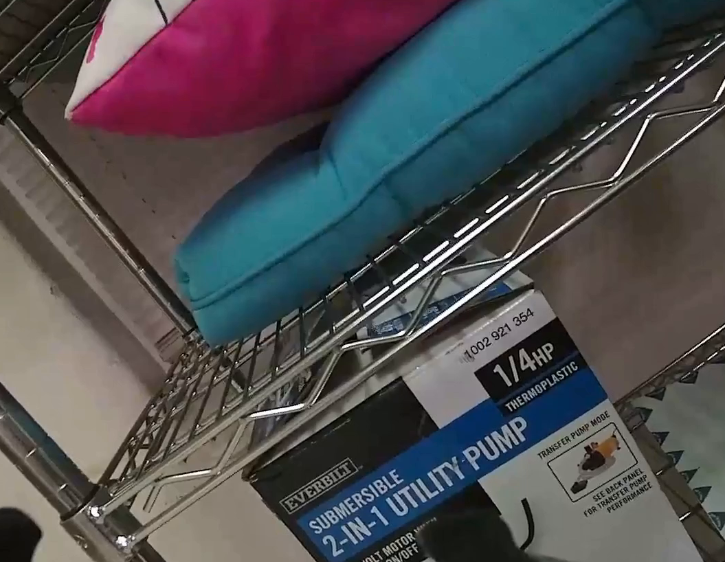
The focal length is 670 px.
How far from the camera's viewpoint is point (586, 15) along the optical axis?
376 millimetres

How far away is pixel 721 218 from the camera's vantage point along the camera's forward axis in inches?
34.58

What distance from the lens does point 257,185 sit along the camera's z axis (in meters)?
0.472

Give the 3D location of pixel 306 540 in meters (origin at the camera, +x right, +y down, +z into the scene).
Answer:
(-0.030, 0.157, 0.395)

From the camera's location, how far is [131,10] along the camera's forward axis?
35.5cm

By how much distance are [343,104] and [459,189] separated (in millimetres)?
94

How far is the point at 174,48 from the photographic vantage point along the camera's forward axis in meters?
0.363

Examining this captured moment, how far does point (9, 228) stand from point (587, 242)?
2.363 ft

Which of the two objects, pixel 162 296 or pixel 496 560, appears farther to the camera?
pixel 162 296

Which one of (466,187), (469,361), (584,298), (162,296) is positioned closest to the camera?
(469,361)

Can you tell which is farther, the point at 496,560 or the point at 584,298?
the point at 584,298

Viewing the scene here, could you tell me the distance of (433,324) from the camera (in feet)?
1.090

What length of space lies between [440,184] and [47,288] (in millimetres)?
594

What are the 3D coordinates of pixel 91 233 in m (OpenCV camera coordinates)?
(-0.329, -0.067, 0.802)

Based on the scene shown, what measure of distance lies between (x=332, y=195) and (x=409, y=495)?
187 mm

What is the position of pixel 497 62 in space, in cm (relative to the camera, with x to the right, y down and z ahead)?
(7.6, -12.1, 38.9)

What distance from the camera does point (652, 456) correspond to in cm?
63.1

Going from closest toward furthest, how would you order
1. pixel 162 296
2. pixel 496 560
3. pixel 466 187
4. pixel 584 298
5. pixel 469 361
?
pixel 496 560
pixel 469 361
pixel 466 187
pixel 162 296
pixel 584 298

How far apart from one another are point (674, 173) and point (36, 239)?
0.791m

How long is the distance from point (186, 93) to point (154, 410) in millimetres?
257

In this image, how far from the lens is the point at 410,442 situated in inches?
15.27

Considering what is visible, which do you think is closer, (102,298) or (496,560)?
(496,560)

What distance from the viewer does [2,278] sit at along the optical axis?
79.7cm
